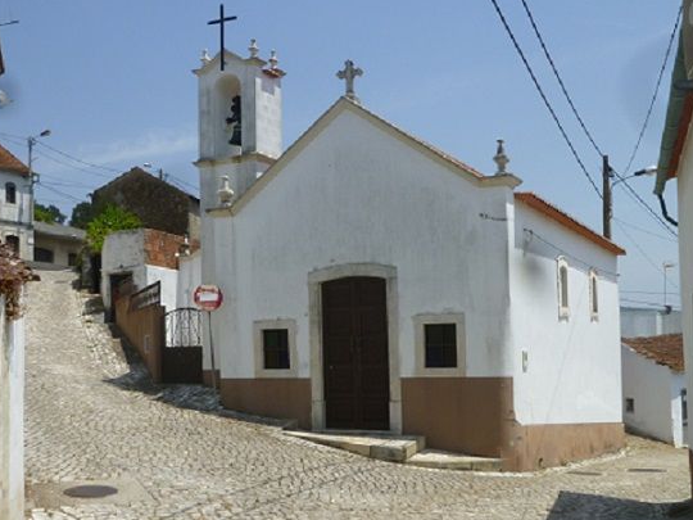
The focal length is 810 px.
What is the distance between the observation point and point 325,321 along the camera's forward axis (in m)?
15.2

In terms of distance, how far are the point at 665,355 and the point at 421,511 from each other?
16.4 m

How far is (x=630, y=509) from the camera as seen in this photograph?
9975 millimetres

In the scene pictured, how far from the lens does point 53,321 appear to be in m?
24.7

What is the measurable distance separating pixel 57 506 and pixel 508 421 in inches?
305

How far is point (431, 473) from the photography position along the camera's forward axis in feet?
40.5

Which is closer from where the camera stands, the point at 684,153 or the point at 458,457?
the point at 684,153

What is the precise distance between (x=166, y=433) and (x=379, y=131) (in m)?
6.59

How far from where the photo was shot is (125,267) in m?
26.5

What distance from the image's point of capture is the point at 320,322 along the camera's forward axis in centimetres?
1511

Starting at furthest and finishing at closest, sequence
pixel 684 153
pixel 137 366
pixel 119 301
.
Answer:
1. pixel 119 301
2. pixel 137 366
3. pixel 684 153

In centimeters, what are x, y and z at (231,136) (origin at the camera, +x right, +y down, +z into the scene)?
(-256, -272, 1806)

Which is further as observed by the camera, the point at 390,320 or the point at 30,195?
the point at 30,195

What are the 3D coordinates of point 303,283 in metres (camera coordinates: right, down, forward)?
(-0.82, 0.45, 15.38)

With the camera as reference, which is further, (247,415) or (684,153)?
(247,415)

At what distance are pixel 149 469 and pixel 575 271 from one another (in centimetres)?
1048

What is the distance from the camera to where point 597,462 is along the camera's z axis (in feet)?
55.2

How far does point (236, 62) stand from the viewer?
1759 centimetres

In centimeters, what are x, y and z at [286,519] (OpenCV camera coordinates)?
(-63, 273, 837)

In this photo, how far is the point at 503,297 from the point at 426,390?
2103mm

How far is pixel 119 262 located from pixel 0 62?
363 inches

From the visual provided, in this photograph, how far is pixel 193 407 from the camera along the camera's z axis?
16.1 metres

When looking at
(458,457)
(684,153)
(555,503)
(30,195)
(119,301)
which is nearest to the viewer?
(684,153)
